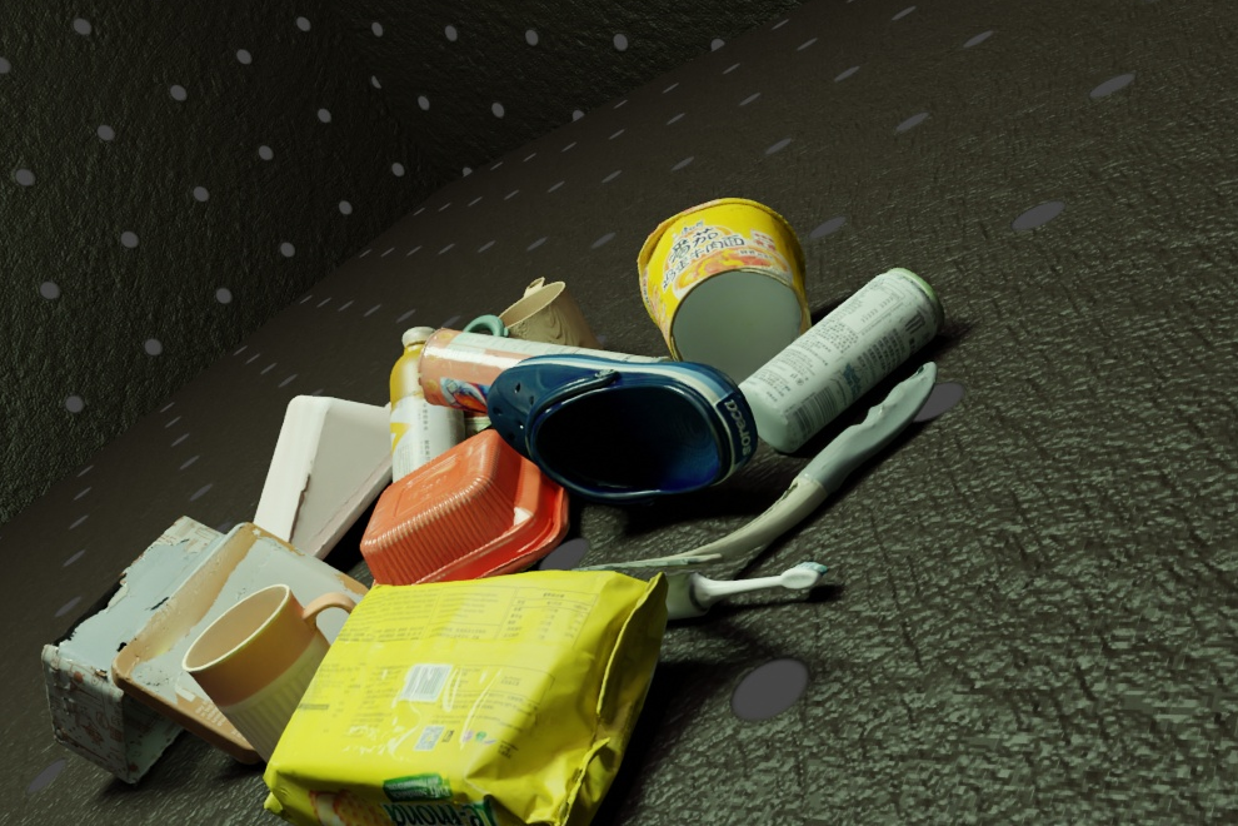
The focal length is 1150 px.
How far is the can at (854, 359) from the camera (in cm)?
78.7
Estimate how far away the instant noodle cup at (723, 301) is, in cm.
91.3
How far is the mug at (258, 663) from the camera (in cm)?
77.9
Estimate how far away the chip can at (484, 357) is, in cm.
94.8
